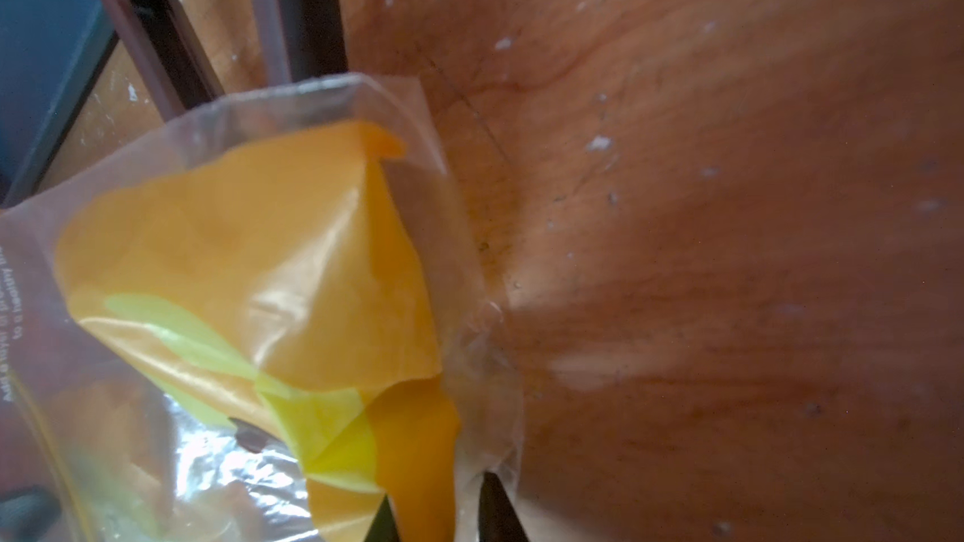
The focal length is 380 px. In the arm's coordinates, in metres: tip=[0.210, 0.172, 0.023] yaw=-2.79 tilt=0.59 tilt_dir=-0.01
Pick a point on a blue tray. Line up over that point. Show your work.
Blue tray: pixel (18, 56)
Going straight down, the gripper lands at: (473, 463)
Error right in the image ≈ -0.267 m
Error up in the image ≈ 0.125 m
Image right, in the arm's axes = (cos(yaw), sin(yaw)) = (cos(-2.79), sin(-2.79)) = (-0.939, -0.344)
Image up, in the arm's axes = (-sin(yaw), cos(yaw)) = (0.344, -0.939)
Move = error right · image right + error up · image up = -0.267 · (-0.939, -0.344) + 0.125 · (0.344, -0.939) = (0.294, -0.026) m
New position = tip + move = (0.210, 0.172) + (0.294, -0.026) = (0.504, 0.146) m
Length of the move = √(0.294² + (-0.026)²) = 0.295 m
Lined up already (within 0.02 m)? 0.295 ≥ 0.02, so no
